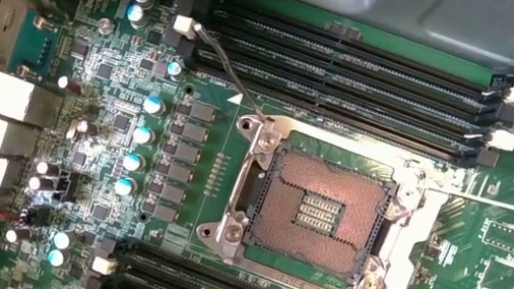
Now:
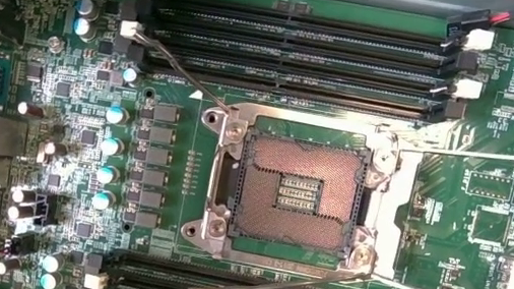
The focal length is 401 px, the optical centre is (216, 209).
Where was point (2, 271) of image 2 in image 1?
[12, 239]
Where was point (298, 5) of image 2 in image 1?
[349, 30]
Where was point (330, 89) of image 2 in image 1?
[367, 116]
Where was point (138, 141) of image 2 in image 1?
[170, 135]
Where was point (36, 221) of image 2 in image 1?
[54, 195]
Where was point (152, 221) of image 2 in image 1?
[170, 215]
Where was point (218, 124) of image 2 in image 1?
[252, 132]
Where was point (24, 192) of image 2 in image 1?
[49, 165]
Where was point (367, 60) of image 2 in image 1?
[408, 95]
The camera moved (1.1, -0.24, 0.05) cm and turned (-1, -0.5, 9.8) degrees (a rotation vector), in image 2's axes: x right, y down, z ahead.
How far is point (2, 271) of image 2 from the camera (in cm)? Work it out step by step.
Match in image 1: (12, 239)
Lens distortion: small
Without the rotation = (12, 239) rotated by (1, 0.5, -9.8) degrees = (24, 266)
Shift in x = 24 - 2 = 22 px
Pixels from centre = 24 - 216 = -192 px
Depth = (focal length * move right - pixels from centre * move ahead) / shift = (401 * 1.1 - (-192) * 0.05) / 22 = (441.1 - (-9.6)) / 22 = 450.7 / 22 = 20.5 cm
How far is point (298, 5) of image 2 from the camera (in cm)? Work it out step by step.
Match in image 1: (349, 30)
Lens distortion: small
Without the rotation = (349, 30) rotated by (1, 0.5, -9.8) degrees = (321, 0)
Shift in x = 321 - 298 = 23 px
Pixels from centre = 321 - 216 = 105 px
Depth = (focal length * move right - pixels from centre * move ahead) / shift = (401 * 1.1 - 105 * 0.05) / 23 = (441.1 - 5.25) / 23 = 435.85 / 23 = 18.9 cm
